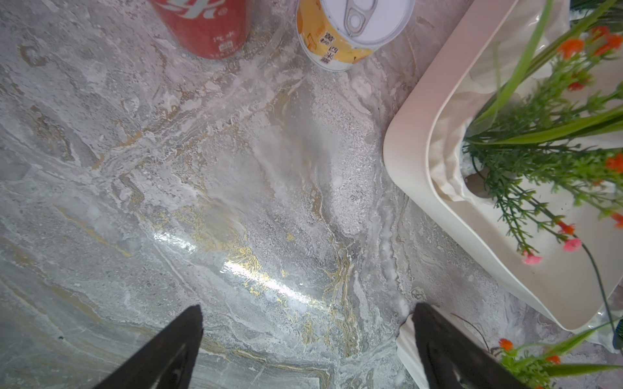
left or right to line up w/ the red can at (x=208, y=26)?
To reach the red can at (x=208, y=26), the hand has to go left.
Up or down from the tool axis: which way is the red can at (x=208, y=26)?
For pointing at the red can at (x=208, y=26), the required vertical shift in the end effector's frame is up.
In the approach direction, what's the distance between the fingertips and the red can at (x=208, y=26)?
The remaining forward travel before the fingers are even with the red can at (x=208, y=26) is 8.9 centimeters.
